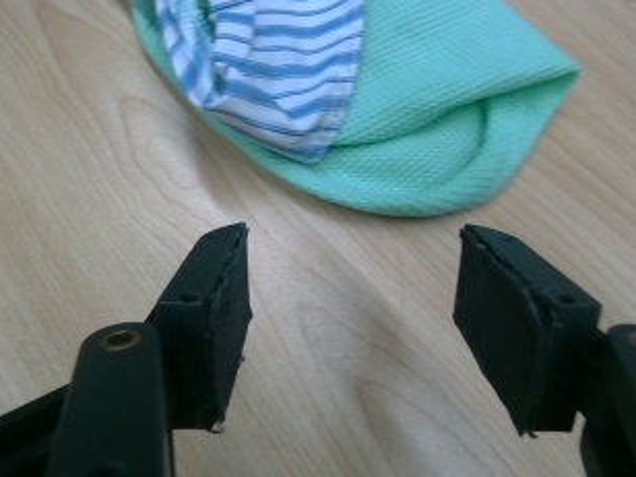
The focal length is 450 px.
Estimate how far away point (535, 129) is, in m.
0.17
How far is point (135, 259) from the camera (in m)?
0.14
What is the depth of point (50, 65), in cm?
16.1
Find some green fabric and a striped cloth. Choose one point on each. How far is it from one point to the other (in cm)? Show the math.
Green fabric: pixel (463, 81), depth ≈ 15.5 cm
Striped cloth: pixel (263, 38), depth ≈ 14.4 cm
Offset across the image ≈ 6.9 cm
Depth offset = 15.5 - 14.4 = 1.1 cm
Total distance = √(offset across the image² + depth offset²) = √(6.9² + 1.1²) = 7.0 cm
